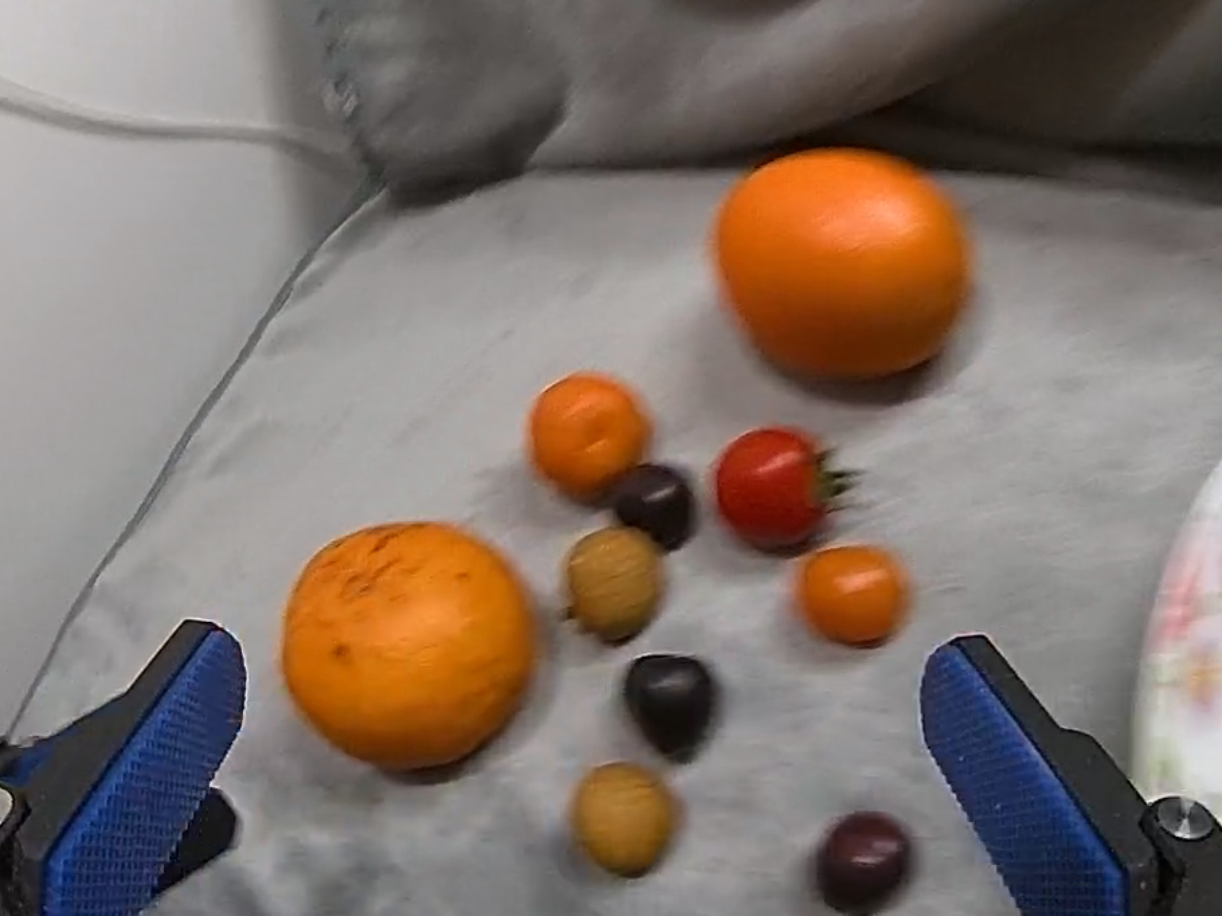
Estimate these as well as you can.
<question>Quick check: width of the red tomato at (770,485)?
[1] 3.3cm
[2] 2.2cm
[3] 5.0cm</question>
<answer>1</answer>
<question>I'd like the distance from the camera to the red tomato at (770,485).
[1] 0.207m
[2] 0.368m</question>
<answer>1</answer>
